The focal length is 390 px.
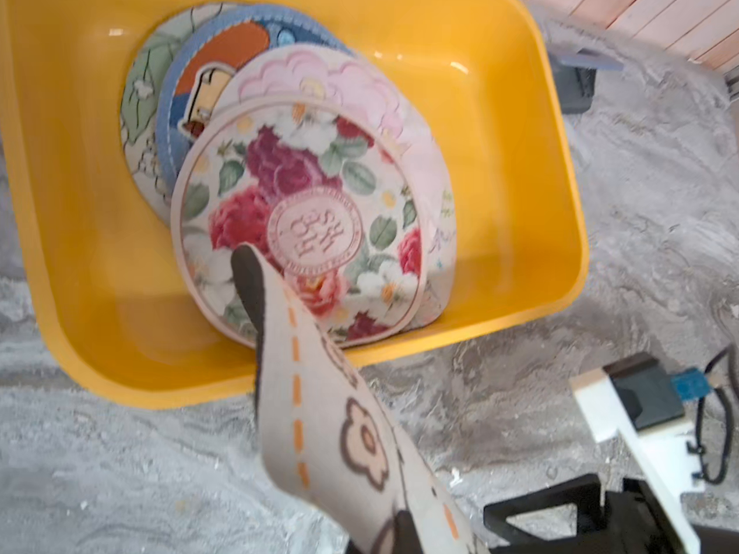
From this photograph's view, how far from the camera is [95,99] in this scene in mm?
263

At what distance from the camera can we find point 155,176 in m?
0.261

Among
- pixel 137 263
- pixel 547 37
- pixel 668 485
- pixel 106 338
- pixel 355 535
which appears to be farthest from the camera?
pixel 547 37

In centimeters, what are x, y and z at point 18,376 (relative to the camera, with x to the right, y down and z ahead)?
(-19.6, 5.3, 22.6)

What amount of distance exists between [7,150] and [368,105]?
0.216 metres

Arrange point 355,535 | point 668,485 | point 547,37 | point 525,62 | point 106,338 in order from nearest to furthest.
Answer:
1. point 355,535
2. point 668,485
3. point 106,338
4. point 525,62
5. point 547,37

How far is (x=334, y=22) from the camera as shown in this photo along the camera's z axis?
1.032ft

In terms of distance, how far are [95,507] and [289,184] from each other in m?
0.216

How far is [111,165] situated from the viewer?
0.258 m

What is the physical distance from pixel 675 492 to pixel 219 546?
10.25 inches

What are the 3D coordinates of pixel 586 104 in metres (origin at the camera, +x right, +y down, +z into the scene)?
(0.231, -0.170, 0.417)

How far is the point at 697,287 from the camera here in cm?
45.5

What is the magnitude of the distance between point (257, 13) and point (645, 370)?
31.9 cm

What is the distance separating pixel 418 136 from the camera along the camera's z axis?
1.079 ft

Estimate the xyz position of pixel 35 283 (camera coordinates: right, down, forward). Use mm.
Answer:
(-146, 3, 179)

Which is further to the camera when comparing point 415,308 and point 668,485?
point 415,308

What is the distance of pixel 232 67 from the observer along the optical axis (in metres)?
0.281

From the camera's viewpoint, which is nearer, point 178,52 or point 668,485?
point 668,485

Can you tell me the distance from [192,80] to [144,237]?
0.333ft

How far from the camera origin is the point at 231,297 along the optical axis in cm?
24.7

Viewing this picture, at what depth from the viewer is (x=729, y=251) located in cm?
49.0

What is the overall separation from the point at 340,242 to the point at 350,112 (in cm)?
9.4

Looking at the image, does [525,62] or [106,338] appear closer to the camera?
[106,338]
